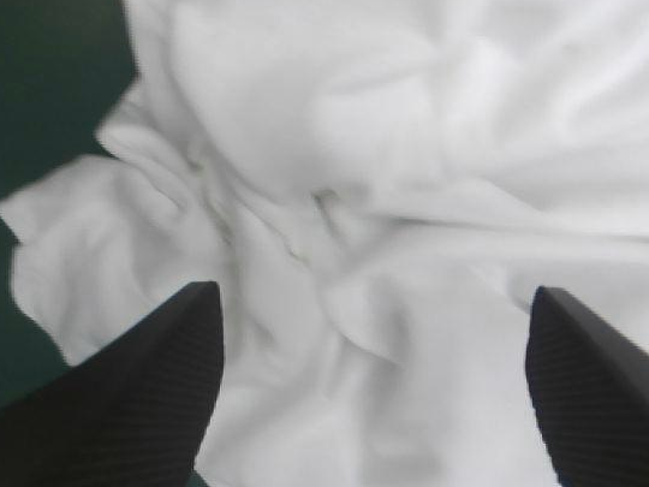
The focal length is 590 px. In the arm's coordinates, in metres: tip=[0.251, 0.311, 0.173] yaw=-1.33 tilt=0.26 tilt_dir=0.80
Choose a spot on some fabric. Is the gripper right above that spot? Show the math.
Fabric: pixel (396, 120)
Where the gripper would land: (400, 245)
Offset right in the picture ≈ -0.002 m
Offset up in the picture ≈ 0.040 m
Picture right, in the arm's axes = (cos(yaw), sin(yaw)) = (cos(-1.33), sin(-1.33)) = (0.238, -0.971)
Picture up, in the arm's axes = (-sin(yaw), cos(yaw)) = (0.971, 0.238)
Move = offset right × picture right + offset up × picture up = -0.002 × (0.238, -0.971) + 0.040 × (0.971, 0.238) = (0.038, 0.011) m
Goal = tip + move = (0.251, 0.311) + (0.038, 0.011) = (0.289, 0.322) m
Distance to move = √(0.038² + 0.011²) = 0.040 m
Lined up (within 0.02 m)? 0.040 ≥ 0.02, so no
